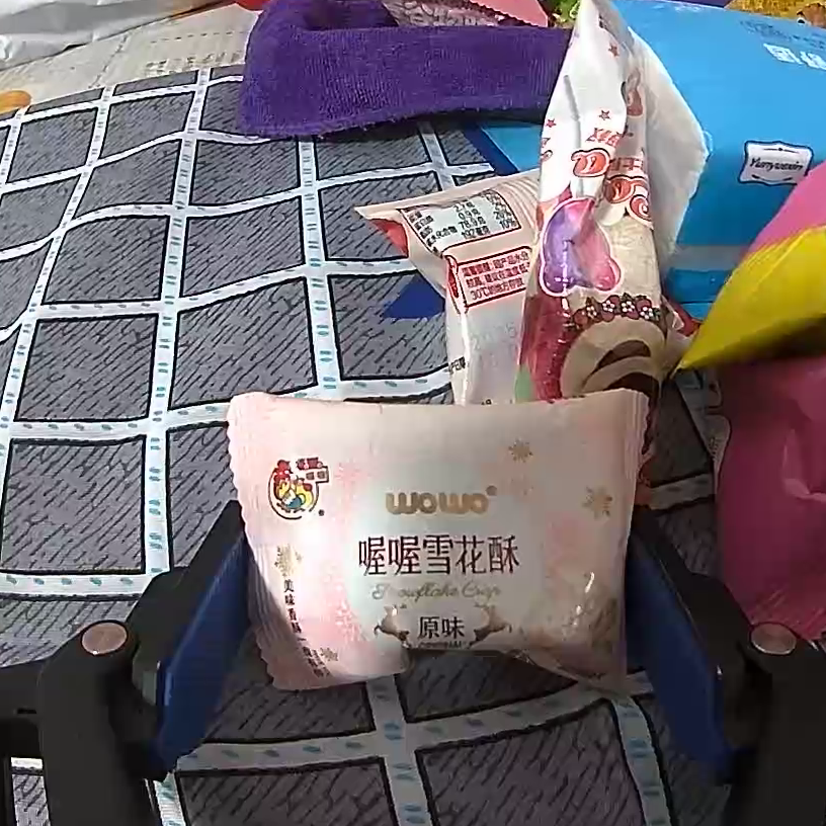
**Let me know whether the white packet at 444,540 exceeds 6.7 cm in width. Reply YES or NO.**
NO

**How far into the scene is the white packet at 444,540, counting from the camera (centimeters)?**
roughly 8.9 cm

